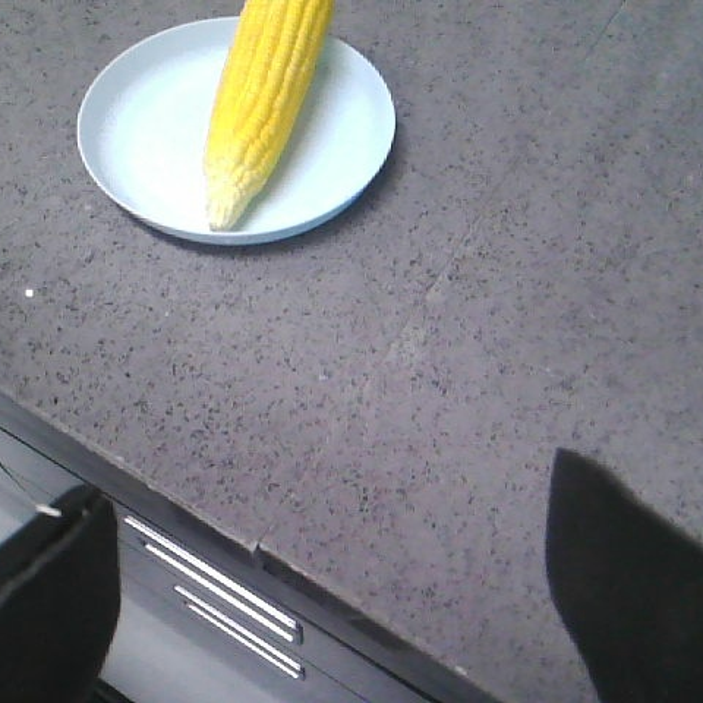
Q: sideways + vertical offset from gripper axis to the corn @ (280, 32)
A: 3.0 cm to the left / 8.6 cm up
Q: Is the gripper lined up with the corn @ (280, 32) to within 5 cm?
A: no
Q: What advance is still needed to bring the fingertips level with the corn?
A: 34.0 cm
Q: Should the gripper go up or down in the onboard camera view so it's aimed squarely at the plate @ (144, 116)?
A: up
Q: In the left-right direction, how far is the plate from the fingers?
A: 11.5 cm to the left
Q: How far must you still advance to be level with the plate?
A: 36.2 cm
